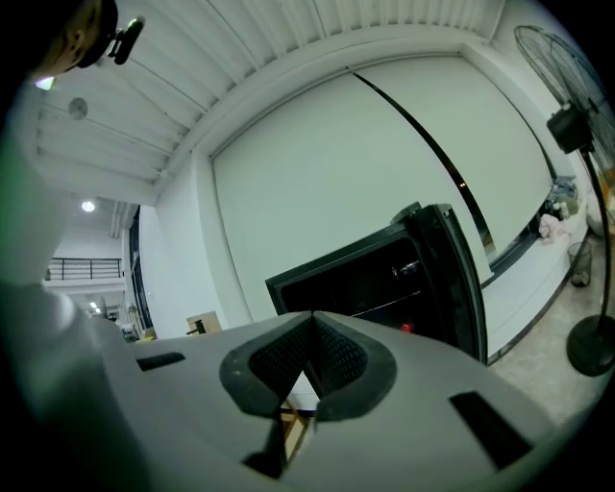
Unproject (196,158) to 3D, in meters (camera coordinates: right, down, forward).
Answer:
(-1.247, -0.937, 1.210)

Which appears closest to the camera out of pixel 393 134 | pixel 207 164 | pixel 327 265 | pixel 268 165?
pixel 327 265

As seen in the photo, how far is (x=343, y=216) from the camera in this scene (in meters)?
0.860

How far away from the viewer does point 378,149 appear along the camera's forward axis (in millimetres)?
804

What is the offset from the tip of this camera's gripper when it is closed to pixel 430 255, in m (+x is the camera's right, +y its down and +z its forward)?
(0.217, -0.033, 0.103)

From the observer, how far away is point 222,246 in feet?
3.772

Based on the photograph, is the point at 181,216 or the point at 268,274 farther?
the point at 181,216

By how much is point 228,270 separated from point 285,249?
564mm

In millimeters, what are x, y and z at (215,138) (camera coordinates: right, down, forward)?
(-1058, -1171, 1242)

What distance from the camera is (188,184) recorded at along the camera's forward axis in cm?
119.9

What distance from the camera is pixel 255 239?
1081 millimetres

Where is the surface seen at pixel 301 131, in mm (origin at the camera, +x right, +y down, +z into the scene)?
(-74, -912, 1003)

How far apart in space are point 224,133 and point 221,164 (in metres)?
0.375

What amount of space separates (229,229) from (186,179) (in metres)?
0.858

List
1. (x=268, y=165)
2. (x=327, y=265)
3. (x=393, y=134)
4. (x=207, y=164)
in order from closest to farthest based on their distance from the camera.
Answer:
(x=327, y=265)
(x=393, y=134)
(x=268, y=165)
(x=207, y=164)

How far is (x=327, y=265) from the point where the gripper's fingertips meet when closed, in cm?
20.6

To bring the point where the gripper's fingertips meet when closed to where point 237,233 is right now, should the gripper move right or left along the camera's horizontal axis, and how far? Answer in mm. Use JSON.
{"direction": "left", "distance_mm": 608}

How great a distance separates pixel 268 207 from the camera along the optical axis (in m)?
1.053

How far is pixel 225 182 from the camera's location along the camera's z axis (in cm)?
126.1

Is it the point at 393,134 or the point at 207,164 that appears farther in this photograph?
the point at 207,164

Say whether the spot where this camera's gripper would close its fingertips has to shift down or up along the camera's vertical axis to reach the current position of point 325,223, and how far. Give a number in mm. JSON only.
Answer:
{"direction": "up", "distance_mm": 178}

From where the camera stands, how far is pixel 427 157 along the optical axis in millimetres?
698

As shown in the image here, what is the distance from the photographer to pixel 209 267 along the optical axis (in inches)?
38.51

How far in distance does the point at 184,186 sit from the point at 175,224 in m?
0.424

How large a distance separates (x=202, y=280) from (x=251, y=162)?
3.605 ft

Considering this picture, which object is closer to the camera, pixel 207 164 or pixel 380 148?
pixel 380 148

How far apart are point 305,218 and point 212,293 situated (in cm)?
90.4
